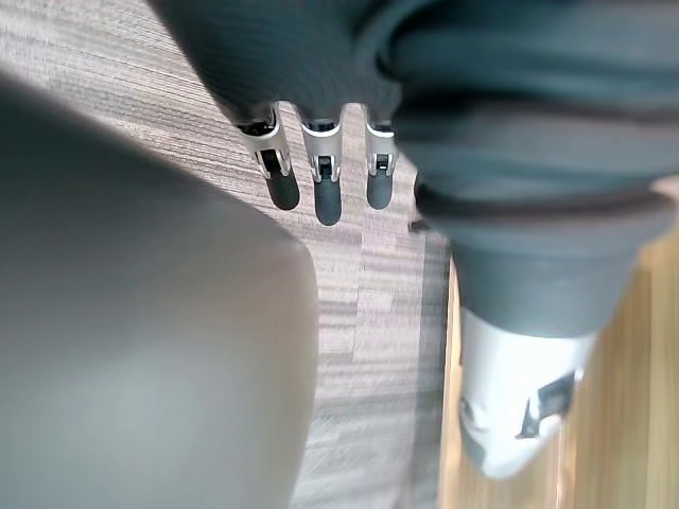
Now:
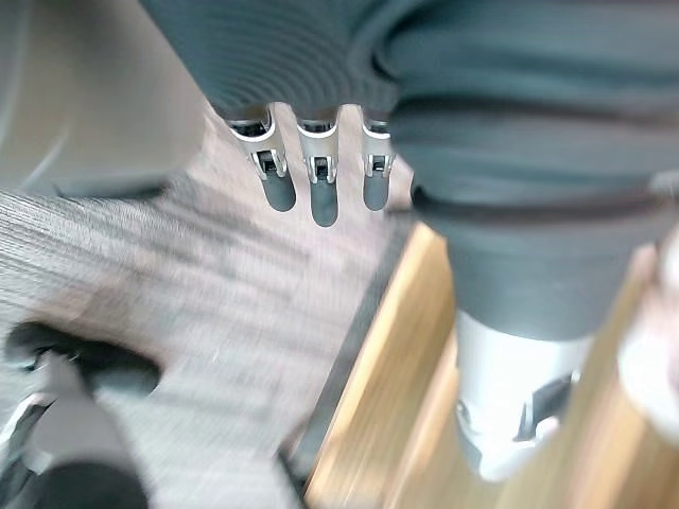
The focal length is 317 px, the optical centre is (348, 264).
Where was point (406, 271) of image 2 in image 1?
hidden
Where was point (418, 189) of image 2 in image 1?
on the gripper
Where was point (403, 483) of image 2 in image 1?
out of view
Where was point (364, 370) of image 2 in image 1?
hidden
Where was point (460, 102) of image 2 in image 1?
on the gripper
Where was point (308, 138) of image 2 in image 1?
on the gripper
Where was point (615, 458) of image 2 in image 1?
out of view
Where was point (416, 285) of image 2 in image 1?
hidden
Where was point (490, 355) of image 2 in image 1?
on the gripper
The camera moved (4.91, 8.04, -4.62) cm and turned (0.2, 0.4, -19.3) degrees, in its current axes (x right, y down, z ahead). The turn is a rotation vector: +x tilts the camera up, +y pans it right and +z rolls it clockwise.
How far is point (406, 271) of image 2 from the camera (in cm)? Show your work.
In image 1: hidden, so can't triangulate
Depth by eye ≈ 48.3 cm
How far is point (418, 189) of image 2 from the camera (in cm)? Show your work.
In image 1: it moves with the camera, so can't triangulate
Depth by eye ≈ 6.5 cm
